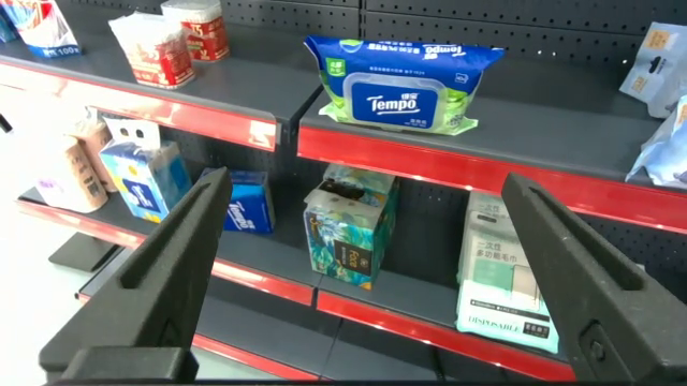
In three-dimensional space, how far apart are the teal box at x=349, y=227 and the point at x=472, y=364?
about 603 mm
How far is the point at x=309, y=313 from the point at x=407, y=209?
about 412 mm
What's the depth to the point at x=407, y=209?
about 840 mm
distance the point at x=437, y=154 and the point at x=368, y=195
about 232 mm
